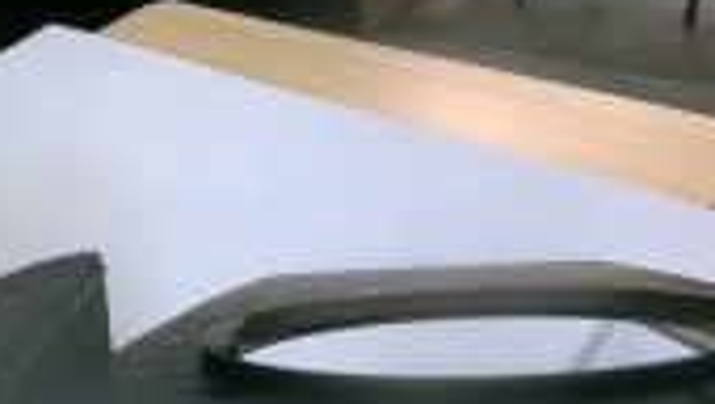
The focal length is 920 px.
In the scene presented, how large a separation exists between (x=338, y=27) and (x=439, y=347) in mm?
1312

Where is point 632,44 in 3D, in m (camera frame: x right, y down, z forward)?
(0.596, -0.340, 1.966)

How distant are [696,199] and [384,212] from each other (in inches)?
6.14

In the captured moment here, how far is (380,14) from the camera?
229.7cm

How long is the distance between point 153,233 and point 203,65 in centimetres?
23.5

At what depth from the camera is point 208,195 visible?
1.623ft

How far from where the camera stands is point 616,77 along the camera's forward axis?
74.07 inches

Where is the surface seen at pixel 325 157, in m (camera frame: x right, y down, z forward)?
(-0.017, -0.024, 0.504)

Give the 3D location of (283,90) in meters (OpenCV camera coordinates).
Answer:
(-0.045, -0.069, 0.576)

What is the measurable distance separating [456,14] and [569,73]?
430 mm

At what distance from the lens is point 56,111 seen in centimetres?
60.7

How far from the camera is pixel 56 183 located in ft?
1.75

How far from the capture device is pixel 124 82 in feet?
2.04

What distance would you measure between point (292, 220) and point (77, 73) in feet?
0.87

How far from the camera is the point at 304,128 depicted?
53.3cm

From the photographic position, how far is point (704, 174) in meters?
0.47

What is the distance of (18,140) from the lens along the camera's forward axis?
0.58 metres
